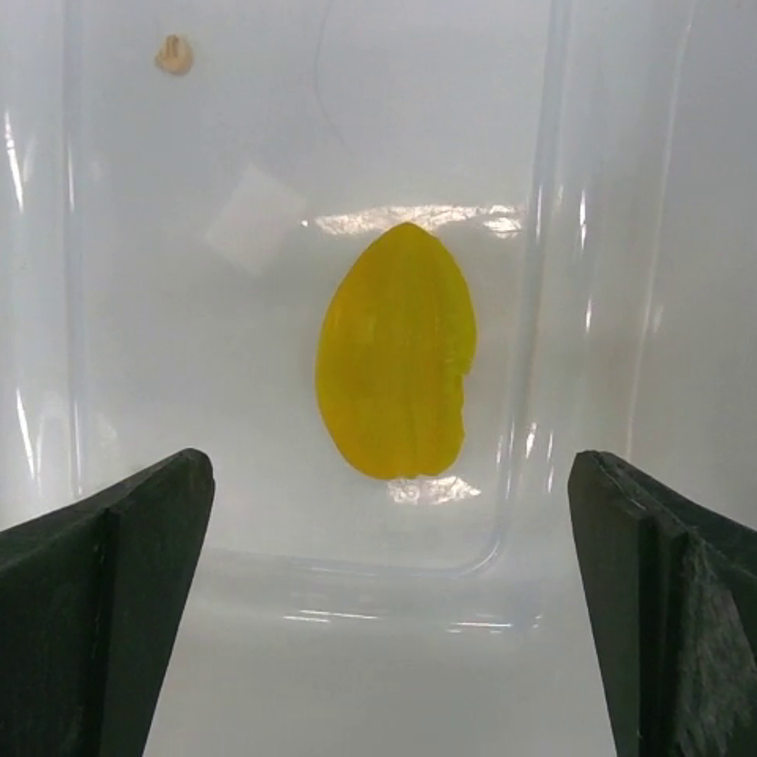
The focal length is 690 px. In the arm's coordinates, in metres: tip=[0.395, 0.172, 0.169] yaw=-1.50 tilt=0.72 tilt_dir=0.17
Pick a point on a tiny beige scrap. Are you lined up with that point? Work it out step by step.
Tiny beige scrap: at (177, 54)
Going straight down, the gripper lands at: (420, 385)
Error right in the image ≈ -0.100 m
Error up in the image ≈ 0.127 m
Image right, in the arm's axes = (cos(yaw), sin(yaw)) = (cos(-1.50), sin(-1.50)) = (0.071, -0.997)
Image up, in the arm's axes = (-sin(yaw), cos(yaw)) = (0.997, 0.071)
Move = error right × image right + error up × image up = -0.100 × (0.071, -0.997) + 0.127 × (0.997, 0.071) = (0.120, 0.109) m
Target = tip + move = (0.395, 0.172) + (0.120, 0.109) = (0.515, 0.281) m
Distance to move = √(0.120² + 0.109²) = 0.162 m
Lined up (within 0.02 m)? 0.162 ≥ 0.02, so no
